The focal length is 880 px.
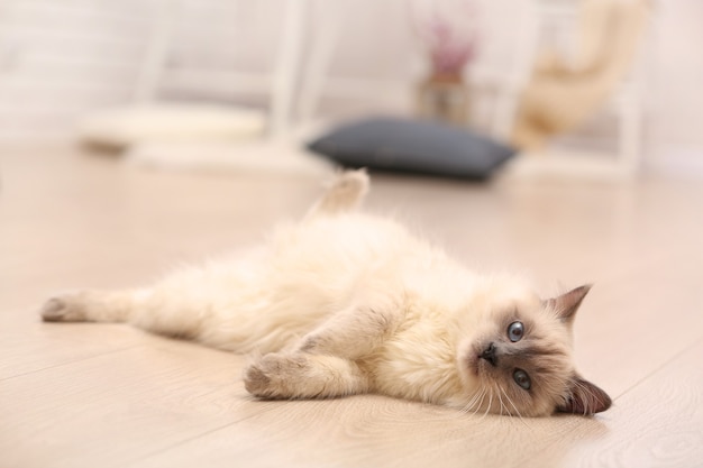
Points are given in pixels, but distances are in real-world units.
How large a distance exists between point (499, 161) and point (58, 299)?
104 inches

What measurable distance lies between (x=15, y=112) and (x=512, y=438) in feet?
12.5

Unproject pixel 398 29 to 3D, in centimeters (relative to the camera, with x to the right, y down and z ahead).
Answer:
(30, -132, 570)

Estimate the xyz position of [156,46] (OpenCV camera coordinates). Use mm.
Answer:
(-1082, -1041, 4898)

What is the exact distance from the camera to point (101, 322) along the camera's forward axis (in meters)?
1.46

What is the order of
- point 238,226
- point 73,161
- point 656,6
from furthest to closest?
point 656,6
point 73,161
point 238,226

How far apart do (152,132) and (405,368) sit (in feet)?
10.1

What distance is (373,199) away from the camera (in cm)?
305

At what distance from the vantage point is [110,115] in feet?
13.7

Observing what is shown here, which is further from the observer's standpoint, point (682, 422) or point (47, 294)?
point (47, 294)

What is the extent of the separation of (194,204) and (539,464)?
6.41 feet

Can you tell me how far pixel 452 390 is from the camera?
3.91ft

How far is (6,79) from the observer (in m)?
4.25

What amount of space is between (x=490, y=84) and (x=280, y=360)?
4413 mm

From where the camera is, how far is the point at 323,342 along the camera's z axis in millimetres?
1155

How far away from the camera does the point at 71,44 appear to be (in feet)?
15.1

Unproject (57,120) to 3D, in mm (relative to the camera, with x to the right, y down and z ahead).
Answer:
(-1527, -590, 4590)

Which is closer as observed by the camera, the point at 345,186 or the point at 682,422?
the point at 682,422

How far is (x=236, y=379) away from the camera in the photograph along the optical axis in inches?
48.0

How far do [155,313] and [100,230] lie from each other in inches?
36.9

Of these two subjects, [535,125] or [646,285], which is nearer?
[646,285]

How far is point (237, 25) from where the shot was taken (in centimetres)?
560

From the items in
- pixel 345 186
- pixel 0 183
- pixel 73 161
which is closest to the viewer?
pixel 345 186
